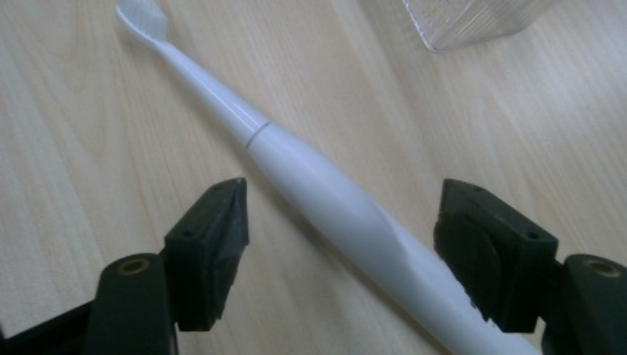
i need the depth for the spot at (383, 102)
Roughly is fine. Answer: 17 centimeters
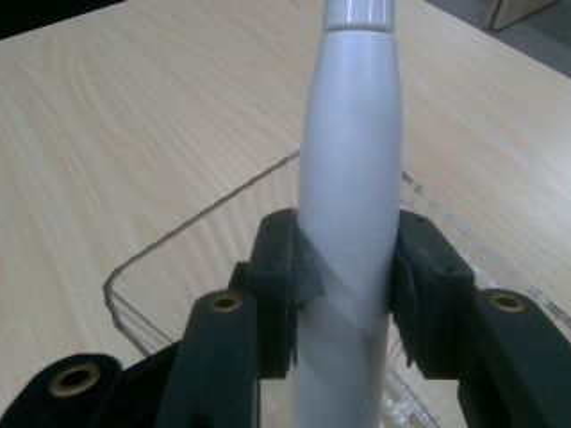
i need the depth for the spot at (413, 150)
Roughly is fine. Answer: 28 centimeters
